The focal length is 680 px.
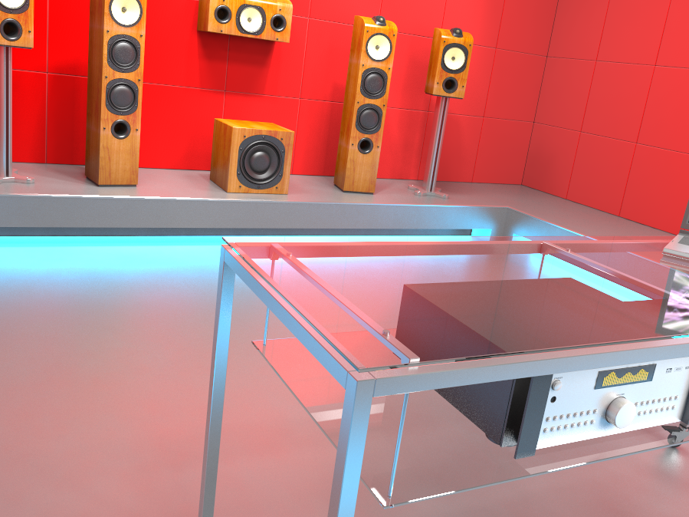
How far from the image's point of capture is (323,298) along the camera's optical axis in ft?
3.31

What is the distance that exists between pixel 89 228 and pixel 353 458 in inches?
117

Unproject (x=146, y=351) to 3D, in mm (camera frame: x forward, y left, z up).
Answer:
(2309, 668, -315)

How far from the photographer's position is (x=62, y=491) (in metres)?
1.58

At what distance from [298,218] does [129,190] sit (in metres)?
0.90

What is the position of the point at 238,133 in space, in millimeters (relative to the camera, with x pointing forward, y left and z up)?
(3640, 568, 669)

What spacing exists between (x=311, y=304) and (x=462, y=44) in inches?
139

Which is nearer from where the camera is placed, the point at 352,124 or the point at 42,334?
the point at 42,334

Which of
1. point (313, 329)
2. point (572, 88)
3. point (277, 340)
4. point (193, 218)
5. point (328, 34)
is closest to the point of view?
point (313, 329)

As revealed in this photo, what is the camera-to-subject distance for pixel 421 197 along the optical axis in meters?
4.34

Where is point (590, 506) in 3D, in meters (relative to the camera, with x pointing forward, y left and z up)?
(1.78, -0.64, -0.65)

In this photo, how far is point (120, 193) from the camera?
3373 mm

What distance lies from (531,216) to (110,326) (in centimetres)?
271

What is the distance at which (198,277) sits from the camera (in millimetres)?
3090

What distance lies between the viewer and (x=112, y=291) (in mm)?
2794

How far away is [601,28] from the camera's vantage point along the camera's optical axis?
470 cm

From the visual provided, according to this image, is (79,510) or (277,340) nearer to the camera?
(277,340)

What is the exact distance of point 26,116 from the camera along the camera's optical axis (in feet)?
12.2

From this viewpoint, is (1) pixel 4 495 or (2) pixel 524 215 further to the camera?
(2) pixel 524 215

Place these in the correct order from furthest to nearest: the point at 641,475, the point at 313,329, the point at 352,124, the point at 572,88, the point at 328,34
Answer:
the point at 572,88
the point at 328,34
the point at 352,124
the point at 641,475
the point at 313,329

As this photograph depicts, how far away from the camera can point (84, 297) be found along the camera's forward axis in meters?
2.70

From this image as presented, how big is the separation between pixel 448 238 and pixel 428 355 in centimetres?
65

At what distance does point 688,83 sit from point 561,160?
1105 millimetres
